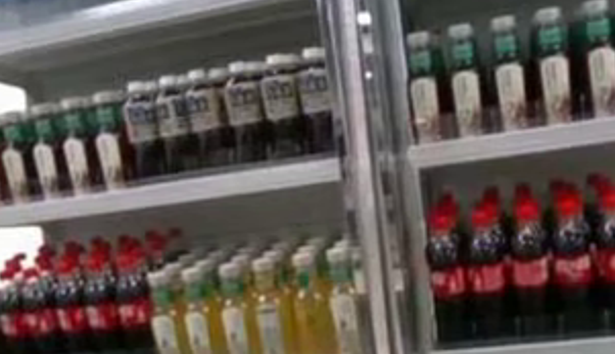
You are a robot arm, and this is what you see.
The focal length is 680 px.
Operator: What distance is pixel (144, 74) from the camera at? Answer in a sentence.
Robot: Pixel (144, 74) lies at roughly 1.68 m from the camera.
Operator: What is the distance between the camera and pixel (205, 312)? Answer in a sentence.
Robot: From the lens, pixel (205, 312) is about 1.30 m away.
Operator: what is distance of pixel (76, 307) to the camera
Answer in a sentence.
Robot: Pixel (76, 307) sits 1.38 m from the camera.
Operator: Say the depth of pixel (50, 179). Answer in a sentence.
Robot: The z-distance from the camera to pixel (50, 179) is 1.42 m.
